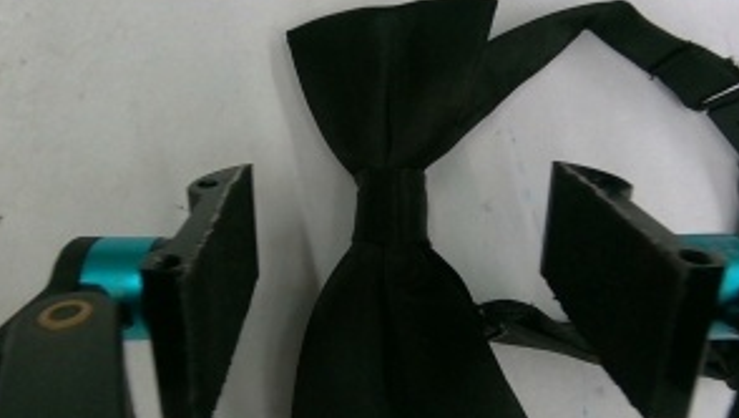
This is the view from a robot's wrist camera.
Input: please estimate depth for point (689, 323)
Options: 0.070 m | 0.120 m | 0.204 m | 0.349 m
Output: 0.070 m
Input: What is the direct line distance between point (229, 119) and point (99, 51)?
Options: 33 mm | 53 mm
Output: 33 mm
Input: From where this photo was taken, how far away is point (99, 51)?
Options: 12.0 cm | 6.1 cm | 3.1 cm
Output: 12.0 cm
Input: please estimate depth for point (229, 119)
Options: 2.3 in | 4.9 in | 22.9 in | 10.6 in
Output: 4.9 in
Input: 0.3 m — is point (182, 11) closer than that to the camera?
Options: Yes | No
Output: Yes
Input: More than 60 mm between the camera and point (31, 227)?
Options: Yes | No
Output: Yes
